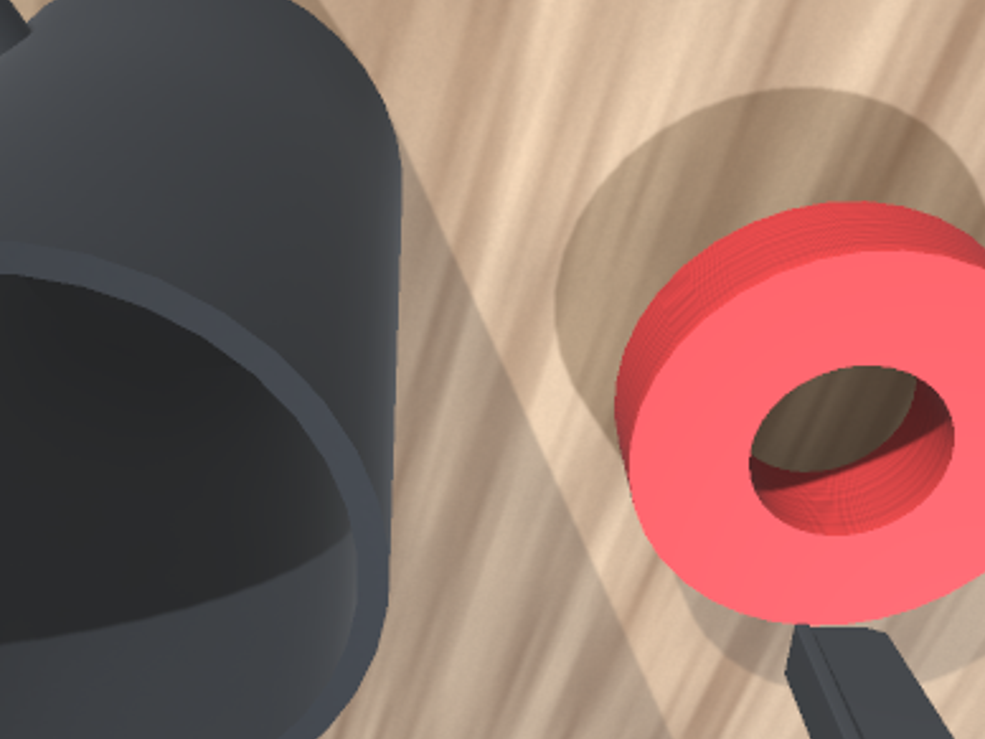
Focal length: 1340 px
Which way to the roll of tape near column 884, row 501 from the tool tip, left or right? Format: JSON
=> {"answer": "right"}
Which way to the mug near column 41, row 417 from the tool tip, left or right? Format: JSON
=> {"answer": "left"}
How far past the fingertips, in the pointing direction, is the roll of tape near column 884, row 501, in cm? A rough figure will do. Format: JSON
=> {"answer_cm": 9}
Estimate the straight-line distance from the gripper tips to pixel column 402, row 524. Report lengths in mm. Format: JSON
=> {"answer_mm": 124}
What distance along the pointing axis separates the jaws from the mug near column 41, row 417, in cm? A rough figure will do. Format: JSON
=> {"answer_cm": 8}
